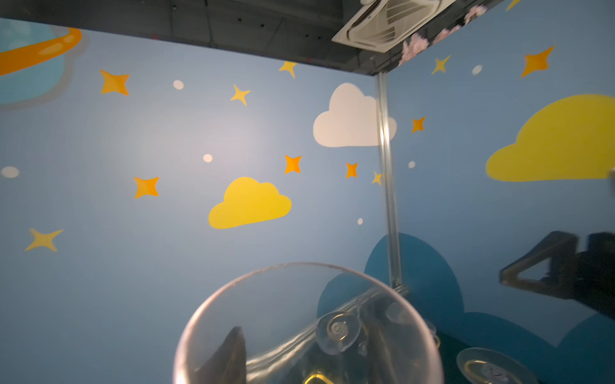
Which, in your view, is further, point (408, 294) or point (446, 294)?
point (408, 294)

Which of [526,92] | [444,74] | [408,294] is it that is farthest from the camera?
[408,294]

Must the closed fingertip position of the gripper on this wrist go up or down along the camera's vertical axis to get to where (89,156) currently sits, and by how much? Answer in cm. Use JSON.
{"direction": "up", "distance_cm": 16.2}

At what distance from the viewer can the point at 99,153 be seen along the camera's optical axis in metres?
0.458

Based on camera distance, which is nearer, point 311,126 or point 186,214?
point 186,214

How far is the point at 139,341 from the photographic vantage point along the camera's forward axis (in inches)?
20.18

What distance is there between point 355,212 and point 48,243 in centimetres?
82.7

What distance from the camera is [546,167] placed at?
0.532m

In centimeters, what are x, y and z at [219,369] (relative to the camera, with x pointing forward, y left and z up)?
(7.3, 2.8, -4.9)

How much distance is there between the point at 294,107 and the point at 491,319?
0.892 m

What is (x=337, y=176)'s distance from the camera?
2.589ft

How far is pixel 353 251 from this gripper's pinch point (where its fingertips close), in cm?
78.6

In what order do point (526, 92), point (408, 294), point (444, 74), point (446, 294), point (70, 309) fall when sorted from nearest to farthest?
point (70, 309), point (526, 92), point (444, 74), point (446, 294), point (408, 294)

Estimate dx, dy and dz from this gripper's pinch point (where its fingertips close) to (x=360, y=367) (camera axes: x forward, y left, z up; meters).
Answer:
(-0.009, -0.024, -0.006)

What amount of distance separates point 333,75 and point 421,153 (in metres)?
0.409

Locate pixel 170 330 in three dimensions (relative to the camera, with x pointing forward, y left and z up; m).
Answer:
(0.544, 0.335, -0.275)

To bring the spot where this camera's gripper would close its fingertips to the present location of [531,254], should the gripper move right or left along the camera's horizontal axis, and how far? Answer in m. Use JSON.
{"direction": "right", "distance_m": 0.260}

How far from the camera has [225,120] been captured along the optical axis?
0.581 meters

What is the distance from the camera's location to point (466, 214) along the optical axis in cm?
69.5

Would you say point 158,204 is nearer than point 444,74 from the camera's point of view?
Yes

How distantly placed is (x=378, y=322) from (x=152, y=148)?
595 millimetres

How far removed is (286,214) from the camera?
0.689 meters

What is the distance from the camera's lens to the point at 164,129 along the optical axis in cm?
51.2

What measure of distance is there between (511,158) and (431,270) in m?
0.431

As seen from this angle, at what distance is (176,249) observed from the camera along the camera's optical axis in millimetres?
539

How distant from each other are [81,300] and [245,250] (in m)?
0.355

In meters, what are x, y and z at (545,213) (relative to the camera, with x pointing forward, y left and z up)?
(0.548, -0.618, 0.001)
